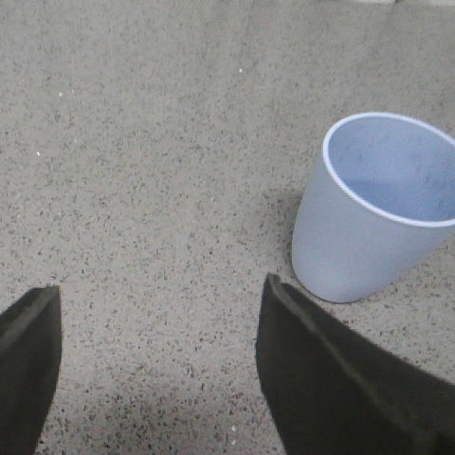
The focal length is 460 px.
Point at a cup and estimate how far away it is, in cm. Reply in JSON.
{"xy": [354, 229], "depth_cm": 23.2}
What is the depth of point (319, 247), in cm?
26.4
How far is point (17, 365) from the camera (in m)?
0.09
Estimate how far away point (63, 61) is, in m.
0.45
